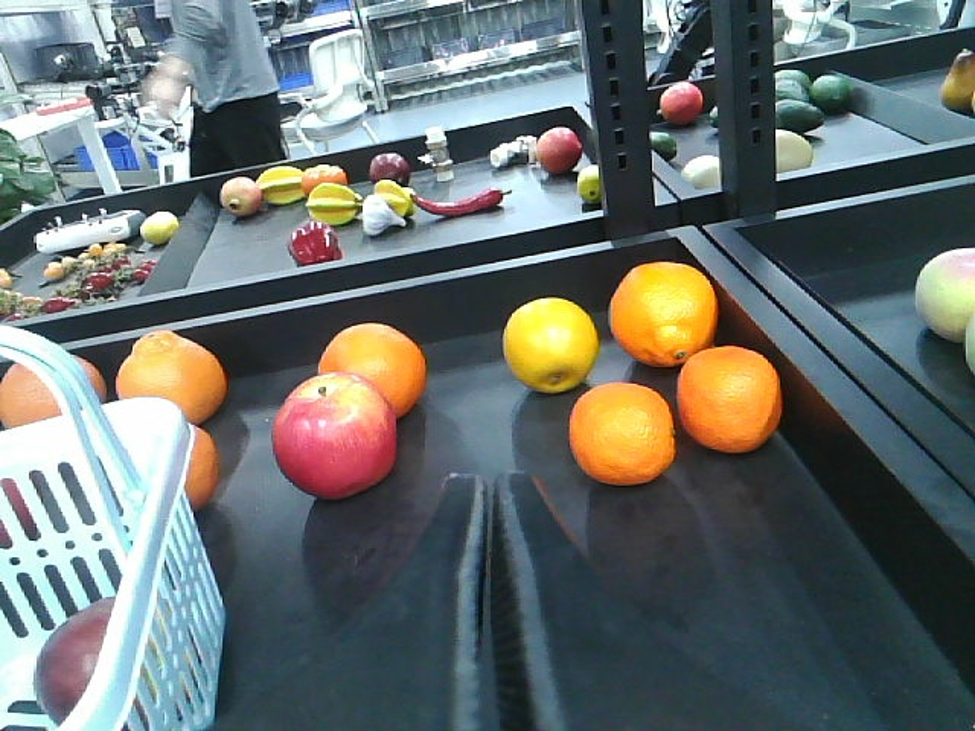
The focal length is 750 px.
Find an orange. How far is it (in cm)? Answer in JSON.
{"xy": [620, 422], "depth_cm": 51.5}
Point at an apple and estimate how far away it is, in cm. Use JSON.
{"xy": [332, 434], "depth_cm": 55.4}
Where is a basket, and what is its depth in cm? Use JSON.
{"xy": [66, 503], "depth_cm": 46.2}
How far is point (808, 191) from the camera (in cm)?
87.8
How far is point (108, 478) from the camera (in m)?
0.36
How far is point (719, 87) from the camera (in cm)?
77.9
